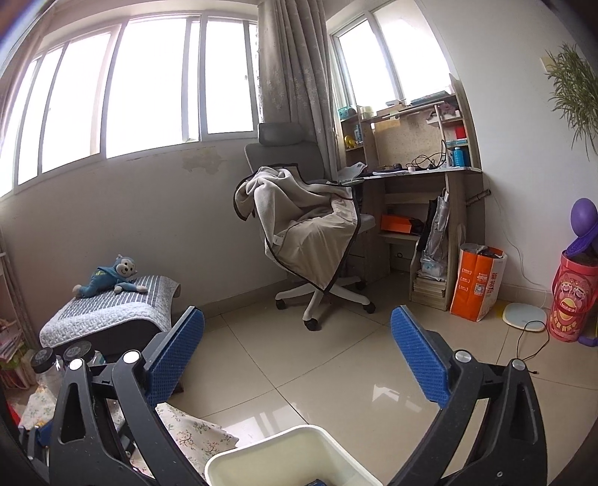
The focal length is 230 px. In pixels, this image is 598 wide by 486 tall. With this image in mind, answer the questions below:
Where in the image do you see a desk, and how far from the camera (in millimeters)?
(422, 187), 1256 millimeters

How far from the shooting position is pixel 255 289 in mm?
1460

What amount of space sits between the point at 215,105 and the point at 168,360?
1.549 m

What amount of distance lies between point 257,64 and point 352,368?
1.852 metres

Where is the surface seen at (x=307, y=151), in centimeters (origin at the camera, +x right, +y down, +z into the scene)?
(5.5, -59.2, 139.7)

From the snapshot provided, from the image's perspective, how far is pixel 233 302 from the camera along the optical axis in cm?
137.3

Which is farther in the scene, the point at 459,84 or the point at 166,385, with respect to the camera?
the point at 459,84

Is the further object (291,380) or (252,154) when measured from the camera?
(252,154)

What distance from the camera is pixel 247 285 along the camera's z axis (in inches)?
56.21

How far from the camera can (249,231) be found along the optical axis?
140.6 centimetres

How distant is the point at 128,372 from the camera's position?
53mm

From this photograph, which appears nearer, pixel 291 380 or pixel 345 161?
pixel 291 380

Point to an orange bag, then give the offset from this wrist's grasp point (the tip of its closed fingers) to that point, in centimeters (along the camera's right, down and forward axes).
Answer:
(477, 284), offset (79.3, 14.2, 66.6)

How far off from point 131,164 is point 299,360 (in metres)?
1.307

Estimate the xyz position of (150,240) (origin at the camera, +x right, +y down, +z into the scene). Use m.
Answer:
(-0.819, -0.020, 1.085)

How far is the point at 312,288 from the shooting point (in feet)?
4.261

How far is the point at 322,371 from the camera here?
2.549 ft

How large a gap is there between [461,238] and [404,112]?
82.4cm

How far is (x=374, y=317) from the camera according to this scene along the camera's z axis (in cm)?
108.6

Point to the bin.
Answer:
(269, 445)
